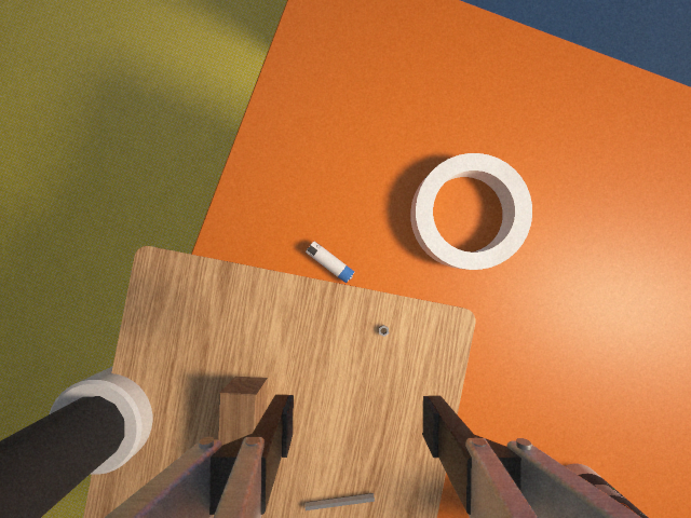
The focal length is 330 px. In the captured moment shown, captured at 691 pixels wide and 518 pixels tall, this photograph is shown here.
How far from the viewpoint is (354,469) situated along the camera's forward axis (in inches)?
12.74

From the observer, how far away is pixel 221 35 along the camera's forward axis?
100.9cm

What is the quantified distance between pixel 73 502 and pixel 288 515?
3.809ft

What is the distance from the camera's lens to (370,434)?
0.32 meters

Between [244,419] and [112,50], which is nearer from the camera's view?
[244,419]

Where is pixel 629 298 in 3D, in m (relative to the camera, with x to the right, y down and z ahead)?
(0.284, 0.039, 0.324)

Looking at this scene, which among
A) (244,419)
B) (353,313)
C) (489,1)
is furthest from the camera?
(489,1)

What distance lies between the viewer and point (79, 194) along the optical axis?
101.2 centimetres

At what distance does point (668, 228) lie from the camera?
32.4 centimetres

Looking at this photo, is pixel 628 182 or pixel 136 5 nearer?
pixel 628 182

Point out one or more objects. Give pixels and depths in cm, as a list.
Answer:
- block (241, 407): 28.2 cm
- nut (385, 332): 32.0 cm
- battery (329, 261): 31.1 cm

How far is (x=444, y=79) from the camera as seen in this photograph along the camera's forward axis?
32.5 centimetres

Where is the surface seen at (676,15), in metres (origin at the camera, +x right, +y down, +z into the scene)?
(0.439, -0.323, 0.431)

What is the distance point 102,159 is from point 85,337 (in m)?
0.56

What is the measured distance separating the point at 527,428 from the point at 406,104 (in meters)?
0.35

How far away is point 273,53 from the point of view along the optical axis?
32.6 cm

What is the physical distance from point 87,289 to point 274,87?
103.7cm

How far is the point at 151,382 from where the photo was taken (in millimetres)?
324
